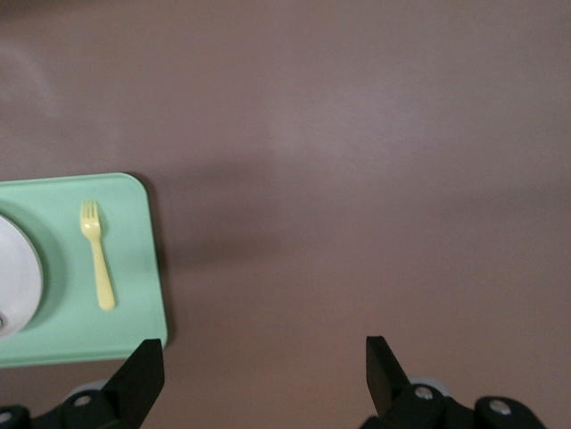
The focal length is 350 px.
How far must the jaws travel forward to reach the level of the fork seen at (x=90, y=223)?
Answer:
31.3 centimeters.
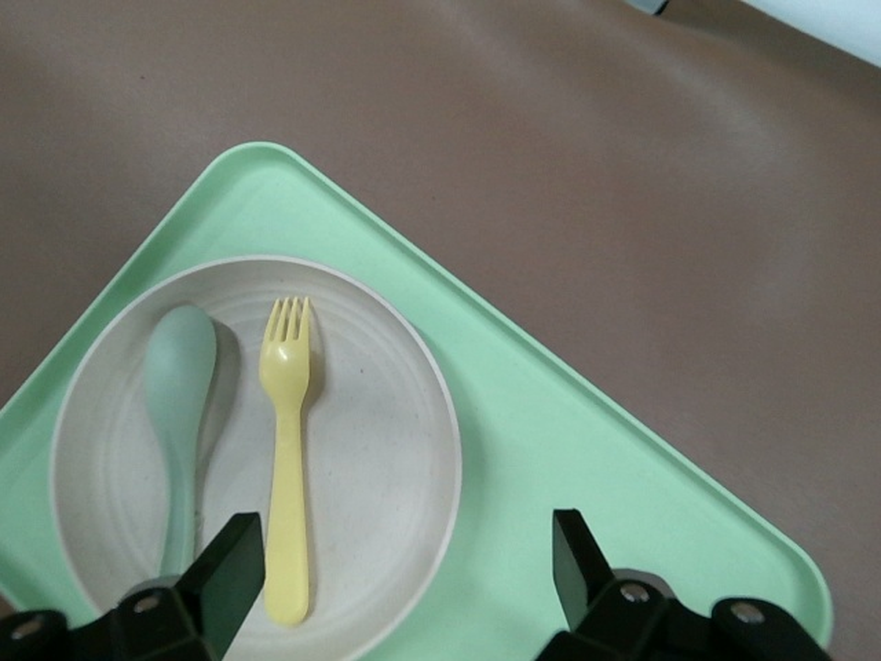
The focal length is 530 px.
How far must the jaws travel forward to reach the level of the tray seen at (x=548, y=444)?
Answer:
9.9 centimeters.
